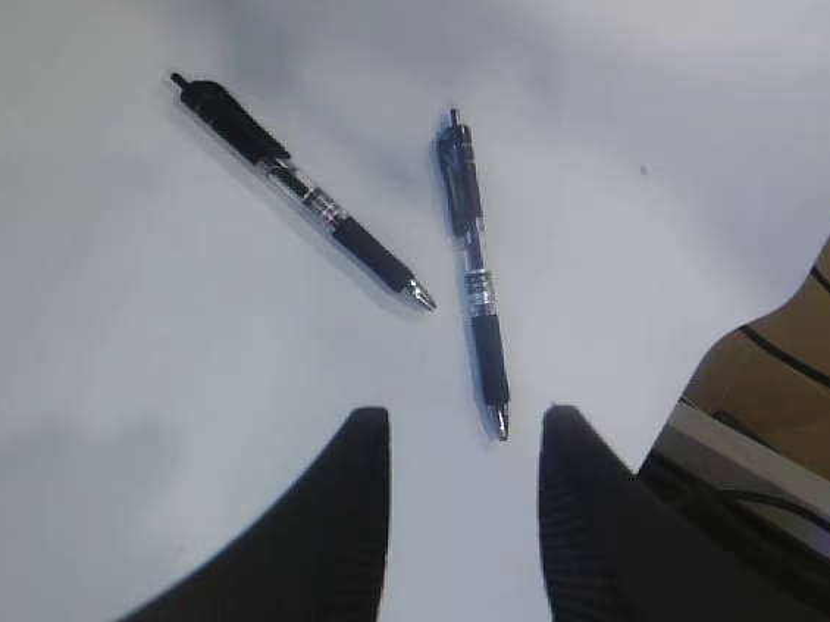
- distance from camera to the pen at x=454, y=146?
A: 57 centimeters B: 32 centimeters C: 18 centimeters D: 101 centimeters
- B
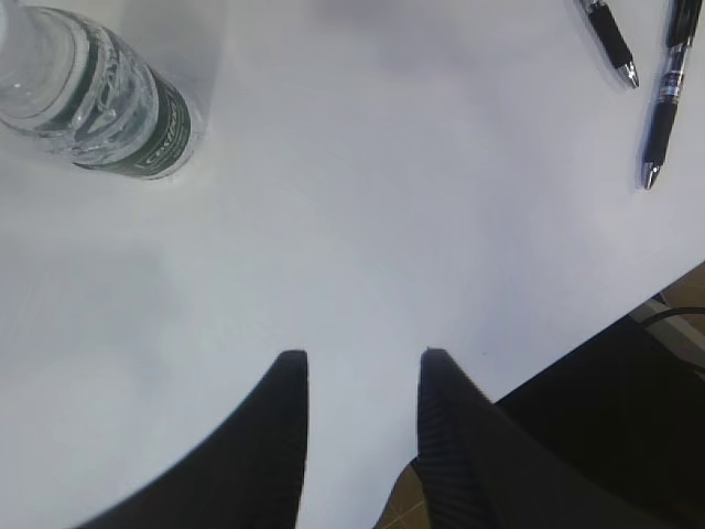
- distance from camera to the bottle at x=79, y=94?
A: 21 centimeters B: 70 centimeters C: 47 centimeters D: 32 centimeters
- A
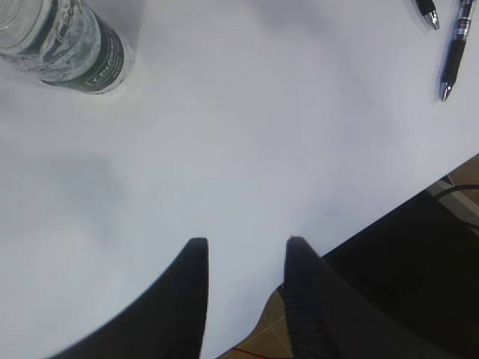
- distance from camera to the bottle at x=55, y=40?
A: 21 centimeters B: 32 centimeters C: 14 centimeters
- A
